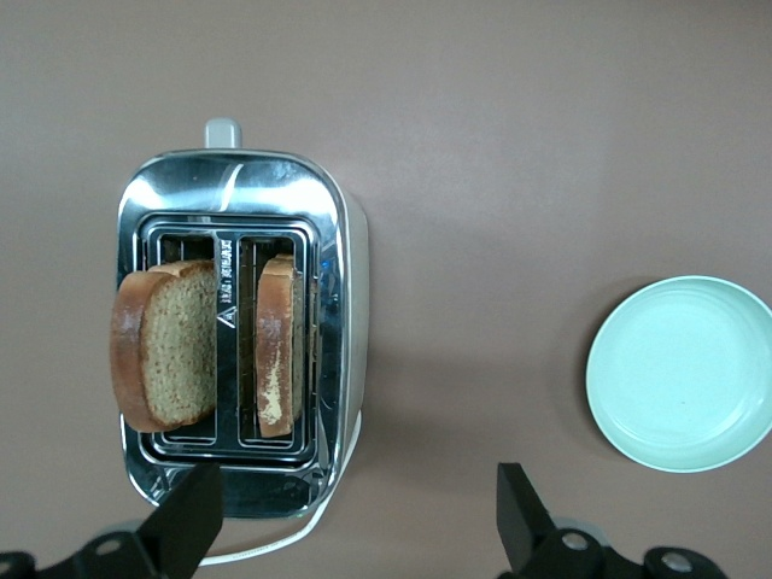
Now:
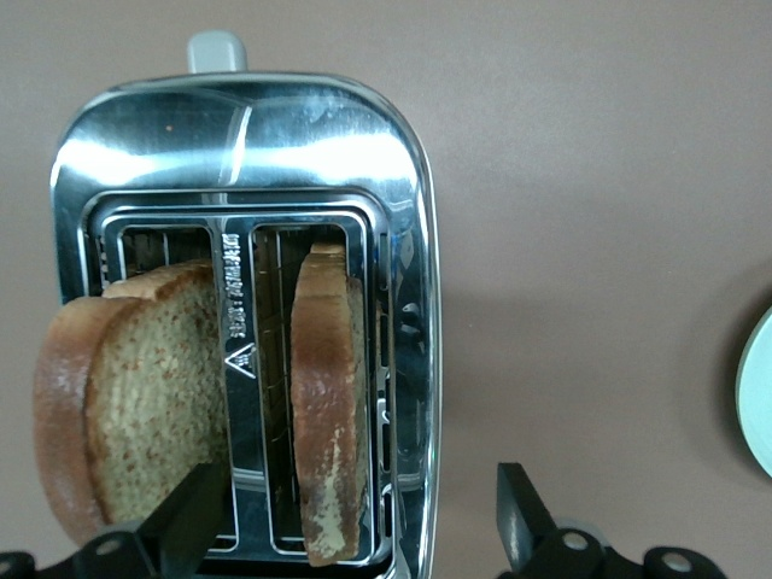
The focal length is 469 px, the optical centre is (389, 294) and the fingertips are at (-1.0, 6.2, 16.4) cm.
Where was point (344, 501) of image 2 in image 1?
[281, 384]
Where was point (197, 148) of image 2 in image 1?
[210, 190]
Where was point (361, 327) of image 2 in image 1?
[300, 297]
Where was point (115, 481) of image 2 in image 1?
[150, 376]
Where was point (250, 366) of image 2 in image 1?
[232, 320]
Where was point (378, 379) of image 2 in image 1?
[310, 333]
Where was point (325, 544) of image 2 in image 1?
[270, 413]
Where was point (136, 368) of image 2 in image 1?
[166, 314]
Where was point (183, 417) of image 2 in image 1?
[188, 353]
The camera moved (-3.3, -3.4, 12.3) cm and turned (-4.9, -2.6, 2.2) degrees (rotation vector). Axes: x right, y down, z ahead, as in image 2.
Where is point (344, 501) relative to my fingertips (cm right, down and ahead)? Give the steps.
Same point in image 1: (281, 384)
Lens distortion: small
Without the rotation = (281, 384) rotated by (4.9, 2.6, -2.2) degrees = (307, 346)
Disparity in y = 346 − 501 = -155 px
Pixels from centre = 346 − 294 = 52 px
Depth = (focal length × move down − pixels from centre × move ahead) / disparity = (469 × (-3.4) − 52 × 12.3) / (-155) = (-1594.6 − 639.6) / (-155) = -2234.2 / (-155) = 14.4 cm
Right of the camera = (x − centre x) × depth / focal length = (344 − 389) × 14.4 / 469 = -1.4 cm
Down from the camera = (y − centre y) × depth / focal length = (501 − 294) × 14.4 / 469 = 6.4 cm
From the fingertips = (right, down, depth) − fingertips = (-1.4, 6.4, 14.4) − (-1.0, 6.2, 16.4) = (-0.4, 0.2, -2.0) cm
Would closing now pinch that exact spot? yes
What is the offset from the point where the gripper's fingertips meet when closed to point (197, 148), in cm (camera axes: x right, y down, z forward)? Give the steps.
Same point in image 1: (210, 190)
Lens distortion: small, but the parallax is too slight for a reliable depth
Depth by eye ≈ 16.9 cm
Right of the camera = (x − centre x) × depth / focal length = (197 − 389) × 16.9 / 469 = -6.9 cm
Down from the camera = (y − centre y) × depth / focal length = (148 − 294) × 16.9 / 469 = -5.3 cm
From the fingertips = (right, down, depth) − fingertips = (-6.9, -5.3, 16.9) − (-1.0, 6.2, 16.4) = (-5.9, -11.5, 0.5) cm
Would closing now pinch that exact spot? no
